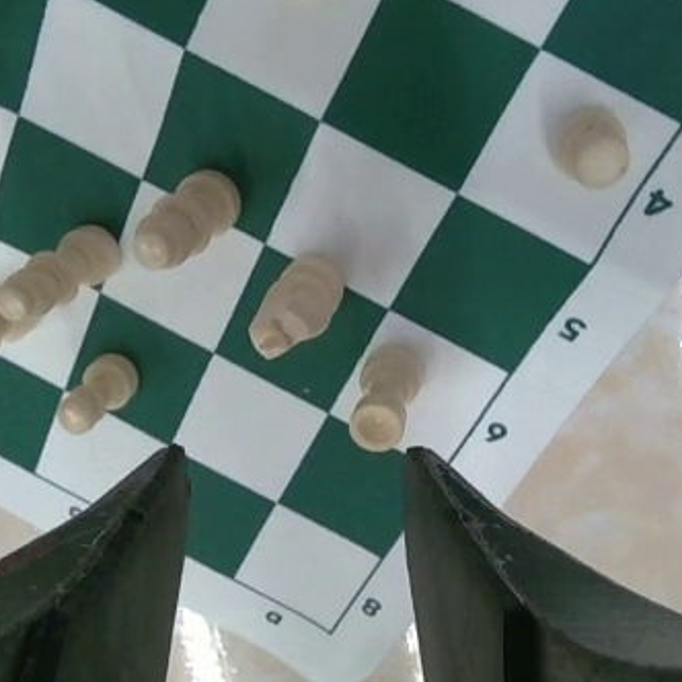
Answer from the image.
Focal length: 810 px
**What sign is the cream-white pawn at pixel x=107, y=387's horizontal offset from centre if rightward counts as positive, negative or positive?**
negative

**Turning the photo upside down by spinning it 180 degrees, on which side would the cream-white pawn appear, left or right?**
right

